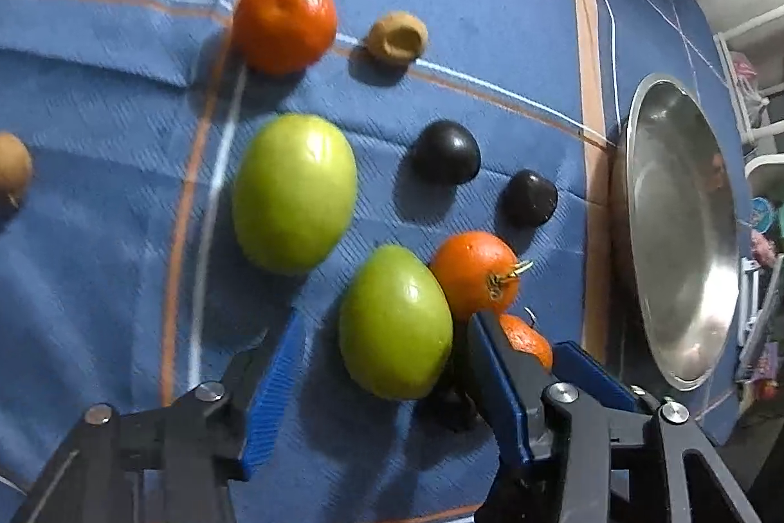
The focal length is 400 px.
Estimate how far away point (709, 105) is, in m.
0.34
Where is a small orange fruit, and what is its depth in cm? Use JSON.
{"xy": [285, 21], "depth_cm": 11.9}
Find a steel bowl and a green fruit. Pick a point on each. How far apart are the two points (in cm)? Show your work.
Steel bowl: at (674, 224), depth ~ 25.4 cm
Green fruit: at (396, 317), depth ~ 11.9 cm
Difference in the image plane ~ 23.1 cm
Depth difference = 25.4 - 11.9 = 13.5 cm
Total distance = sqrt(difference in the image plane**2 + depth difference**2) = sqrt(23.1**2 + 13.5**2) = 26.8 cm
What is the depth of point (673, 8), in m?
0.35
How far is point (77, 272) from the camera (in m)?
0.10
